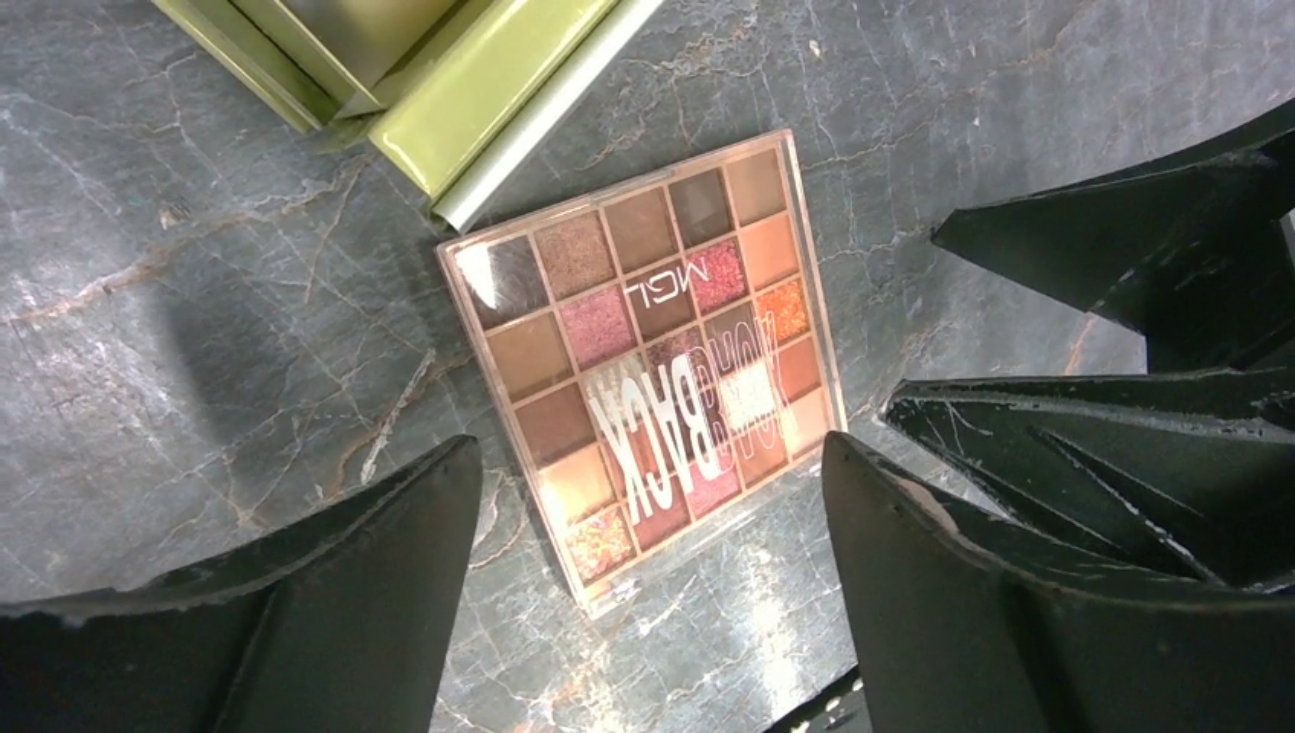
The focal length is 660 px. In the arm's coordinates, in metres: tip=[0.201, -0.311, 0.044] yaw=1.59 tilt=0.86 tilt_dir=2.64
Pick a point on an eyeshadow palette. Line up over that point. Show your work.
Eyeshadow palette: at (640, 301)
Spot straight below the gripper: (592, 423)
Gap right in the picture ≈ 0.015 m
Gap up in the picture ≈ 0.031 m
Picture right, in the arm's axes = (cos(yaw), sin(yaw)) = (cos(1.59), sin(1.59)) = (-0.019, 1.000)
Picture up, in the arm's axes = (-sin(yaw), cos(yaw)) = (-1.000, -0.019)
Move = gap right * picture right + gap up * picture up = 0.015 * (-0.019, 1.000) + 0.031 * (-1.000, -0.019) = (-0.031, 0.014) m
Target = tip + move = (0.201, -0.311) + (-0.031, 0.014) = (0.170, -0.297) m
Length of the move = sqrt((-0.031)^2 + 0.014^2) = 0.034 m
Lined up before moving (within 0.02 m)? 0.034 >= 0.02, so no
